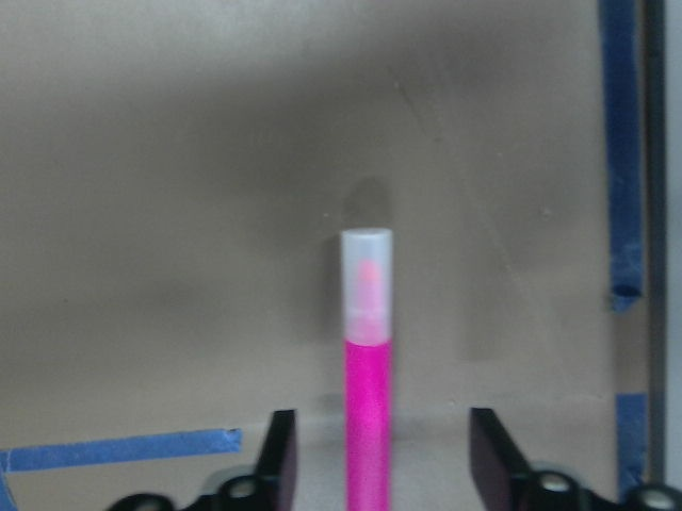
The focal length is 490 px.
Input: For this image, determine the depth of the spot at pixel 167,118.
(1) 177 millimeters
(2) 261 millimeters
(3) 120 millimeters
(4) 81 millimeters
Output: 1
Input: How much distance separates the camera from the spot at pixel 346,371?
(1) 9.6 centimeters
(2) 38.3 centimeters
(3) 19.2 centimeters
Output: 3
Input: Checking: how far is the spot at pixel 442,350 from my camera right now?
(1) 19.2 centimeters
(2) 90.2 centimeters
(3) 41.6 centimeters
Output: 1
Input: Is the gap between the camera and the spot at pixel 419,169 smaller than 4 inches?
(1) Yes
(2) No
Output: 2
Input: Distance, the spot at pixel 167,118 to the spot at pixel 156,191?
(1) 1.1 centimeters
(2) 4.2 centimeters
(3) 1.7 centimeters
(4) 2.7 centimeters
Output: 4
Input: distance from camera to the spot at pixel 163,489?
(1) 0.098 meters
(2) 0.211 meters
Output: 2
